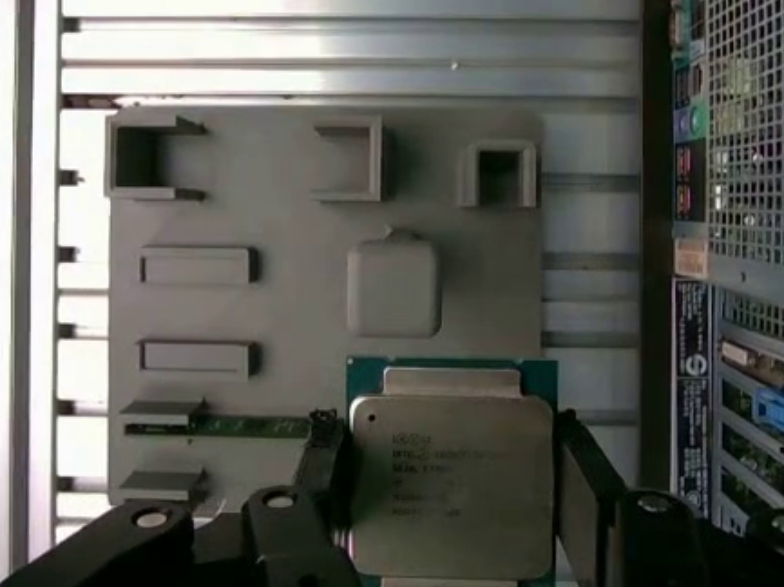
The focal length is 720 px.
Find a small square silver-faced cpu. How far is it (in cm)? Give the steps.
Location: (453, 444)
Edges: (357, 484), (553, 484)
Apparent size = 553 - 357 = 196 px
Real size ≈ 4.0 cm
Depth = focal length * real size / apparent size = 720 * 4.0 / 196 = 14.7 cm
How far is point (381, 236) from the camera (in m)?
0.36
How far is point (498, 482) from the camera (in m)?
0.15
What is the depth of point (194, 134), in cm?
36.1
